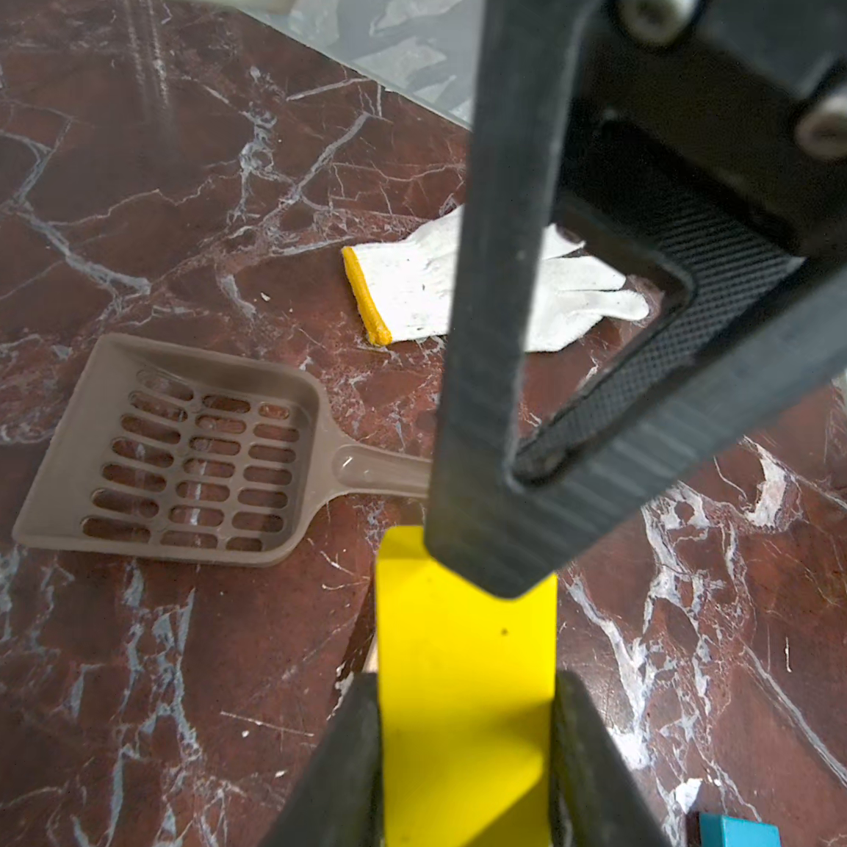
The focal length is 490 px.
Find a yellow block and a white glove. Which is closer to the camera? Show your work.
Yellow block: at (464, 645), depth: about 8.2 cm
White glove: at (400, 275), depth: about 30.7 cm
Depths: 8.2 < 30.7
Closer to the camera: yellow block
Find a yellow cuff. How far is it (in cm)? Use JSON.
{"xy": [376, 330], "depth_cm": 28.1}
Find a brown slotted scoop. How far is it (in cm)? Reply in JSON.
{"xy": [200, 455], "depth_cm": 22.6}
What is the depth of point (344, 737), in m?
0.076
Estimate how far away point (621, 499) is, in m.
0.062
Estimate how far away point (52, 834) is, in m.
0.157
